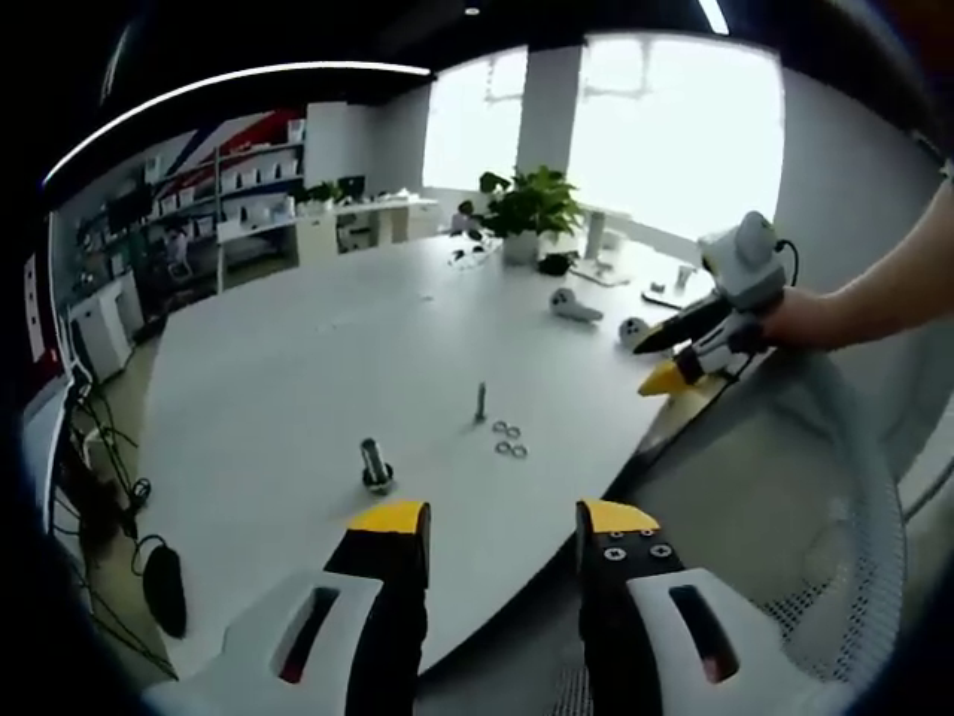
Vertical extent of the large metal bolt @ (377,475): 67 mm
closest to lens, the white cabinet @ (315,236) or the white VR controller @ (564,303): the white VR controller
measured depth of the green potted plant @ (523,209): 916 mm
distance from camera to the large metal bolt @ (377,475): 292 mm
